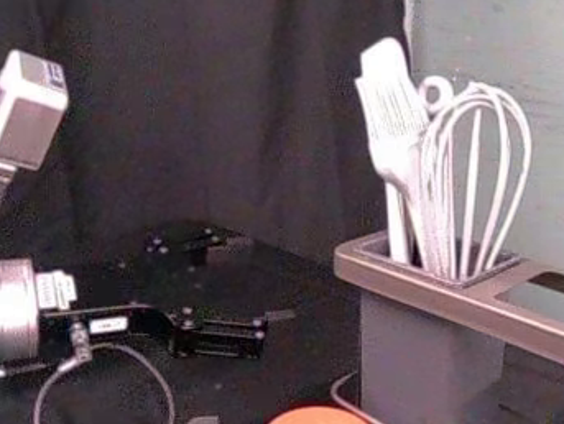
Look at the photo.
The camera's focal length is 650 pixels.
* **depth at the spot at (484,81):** 86.3cm.
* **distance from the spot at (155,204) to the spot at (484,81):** 47.1cm.
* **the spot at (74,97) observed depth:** 77.9cm.
